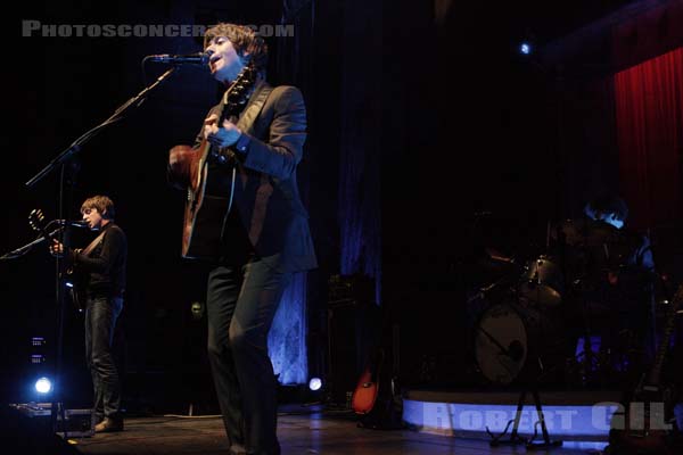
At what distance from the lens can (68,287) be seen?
19.8 feet

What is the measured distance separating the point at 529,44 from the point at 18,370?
25.6 ft

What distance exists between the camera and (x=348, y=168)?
29.3 ft

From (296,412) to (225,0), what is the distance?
6789mm

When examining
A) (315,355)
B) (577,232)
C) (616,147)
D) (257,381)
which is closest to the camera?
(257,381)

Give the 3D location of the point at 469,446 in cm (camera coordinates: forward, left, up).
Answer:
(411, -78, -134)

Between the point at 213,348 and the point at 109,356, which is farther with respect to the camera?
the point at 109,356

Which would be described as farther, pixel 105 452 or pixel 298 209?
pixel 105 452

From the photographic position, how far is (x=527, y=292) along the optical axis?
5.92 m

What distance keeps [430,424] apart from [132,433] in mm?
2201

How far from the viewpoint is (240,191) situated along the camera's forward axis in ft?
8.41

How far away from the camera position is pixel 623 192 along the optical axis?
35.6 feet

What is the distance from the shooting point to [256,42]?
286 cm

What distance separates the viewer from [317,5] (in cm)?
1012

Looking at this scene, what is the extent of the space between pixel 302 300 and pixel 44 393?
11.2ft

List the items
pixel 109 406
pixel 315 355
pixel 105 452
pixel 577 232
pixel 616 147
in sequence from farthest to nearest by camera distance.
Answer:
pixel 616 147, pixel 315 355, pixel 577 232, pixel 109 406, pixel 105 452

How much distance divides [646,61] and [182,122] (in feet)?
24.5

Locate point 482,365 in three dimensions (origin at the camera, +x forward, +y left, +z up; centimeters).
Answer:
(593, -124, -122)

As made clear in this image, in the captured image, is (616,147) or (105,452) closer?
(105,452)

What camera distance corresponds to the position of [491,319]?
5844mm

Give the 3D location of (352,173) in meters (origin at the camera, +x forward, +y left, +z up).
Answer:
(8.84, -0.14, 0.71)

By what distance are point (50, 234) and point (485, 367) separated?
3.69 metres

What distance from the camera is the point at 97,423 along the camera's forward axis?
5180 millimetres
